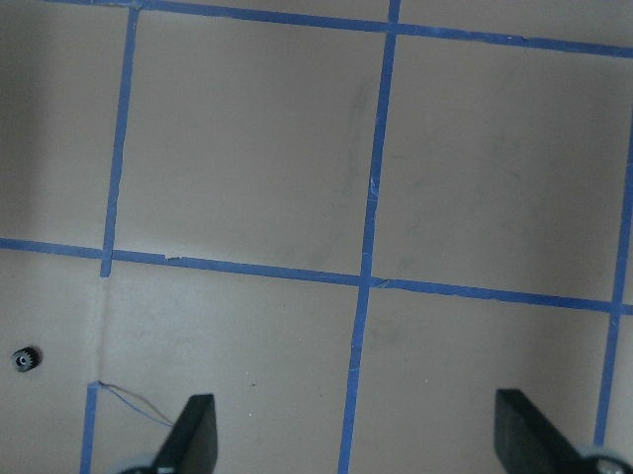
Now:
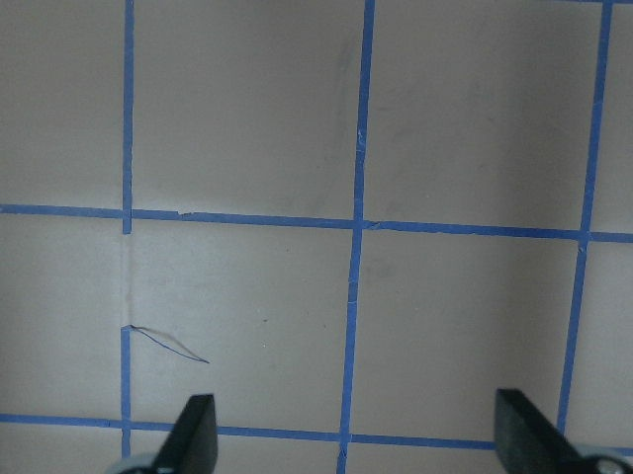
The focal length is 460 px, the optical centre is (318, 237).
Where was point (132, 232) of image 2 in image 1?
[110, 275]
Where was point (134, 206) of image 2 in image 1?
[115, 247]
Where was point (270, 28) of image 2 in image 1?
[281, 63]
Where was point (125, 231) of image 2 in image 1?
[103, 274]
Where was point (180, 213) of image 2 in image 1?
[167, 257]
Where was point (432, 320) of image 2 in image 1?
[444, 395]
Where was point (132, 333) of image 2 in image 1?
[99, 391]
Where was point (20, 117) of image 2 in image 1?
out of view
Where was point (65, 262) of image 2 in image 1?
[32, 304]
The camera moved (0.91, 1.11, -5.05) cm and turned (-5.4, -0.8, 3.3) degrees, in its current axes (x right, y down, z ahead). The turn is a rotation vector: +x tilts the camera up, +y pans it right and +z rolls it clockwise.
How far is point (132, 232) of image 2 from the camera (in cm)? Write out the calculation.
In image 1: (110, 275)
Lens distortion: small
With the camera's turn undone = (110, 275) rotated by (5.4, 0.8, -3.3) degrees = (120, 243)
Shift in x = 120 - 132 = -12 px
Pixels from centre = 120 - 318 = -198 px
Depth = (focal length × move right - pixels from centre × move ahead) / shift = (460 × 0.91 - (-198) × (-5.05)) / (-12) = (418.6 - 999.9) / (-12) = -581.3 / (-12) = 48.4 cm
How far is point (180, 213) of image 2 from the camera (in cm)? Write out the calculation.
In image 1: (167, 257)
Lens distortion: small
With the camera's turn undone = (167, 257) rotated by (5.4, 0.8, -3.3) degrees = (174, 222)
Shift in y = 222 - 213 = 9 px, too small to triangulate
Depth ≈ 48.6 cm
